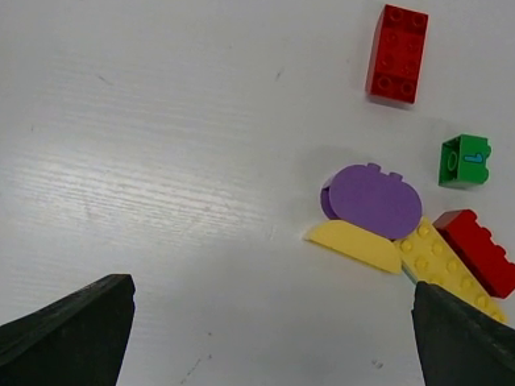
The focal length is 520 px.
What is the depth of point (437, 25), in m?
0.374
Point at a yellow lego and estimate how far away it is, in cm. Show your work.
Pixel: (336, 235)
Edges: (315, 226), (400, 260)
Size in pixels = √((400 − 315)² + (260 − 226)²) = 92 px
Actual size ≈ 5.9 cm
Depth = focal length × actual size ÷ size in pixels = 520 × 5.9 ÷ 92 = 33.3 cm
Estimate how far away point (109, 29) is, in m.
0.343
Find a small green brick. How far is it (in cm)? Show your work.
Pixel: (465, 154)
Edges: (462, 187), (467, 135)
Size in pixels = √((467 − 462)² + (187 − 135)²) = 52 px
Actual size ≈ 3.5 cm
Depth = focal length × actual size ÷ size in pixels = 520 × 3.5 ÷ 52 = 35.0 cm
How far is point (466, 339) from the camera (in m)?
0.104
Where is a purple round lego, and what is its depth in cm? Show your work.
Pixel: (362, 195)
Edges: (327, 182), (420, 215)
Size in pixels = √((420 − 327)² + (215 − 182)²) = 99 px
Actual size ≈ 6.5 cm
Depth = focal length × actual size ÷ size in pixels = 520 × 6.5 ÷ 99 = 34.1 cm
